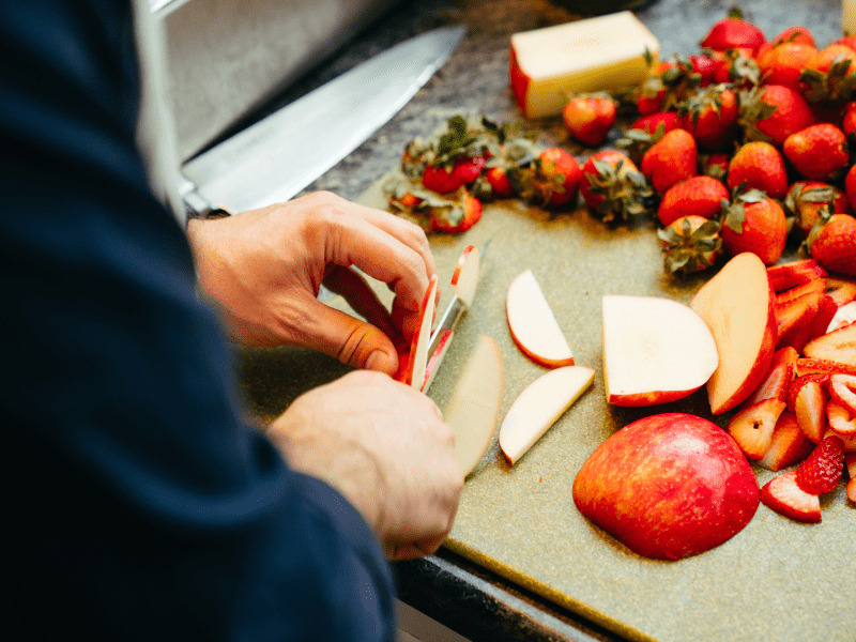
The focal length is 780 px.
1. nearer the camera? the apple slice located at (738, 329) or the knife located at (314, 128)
The apple slice
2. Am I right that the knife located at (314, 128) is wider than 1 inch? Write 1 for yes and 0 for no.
1
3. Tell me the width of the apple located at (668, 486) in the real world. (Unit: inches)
Roughly 2.7 inches
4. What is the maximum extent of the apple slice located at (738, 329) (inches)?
Roughly 2.5 inches
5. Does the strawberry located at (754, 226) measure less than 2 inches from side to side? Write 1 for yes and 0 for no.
1
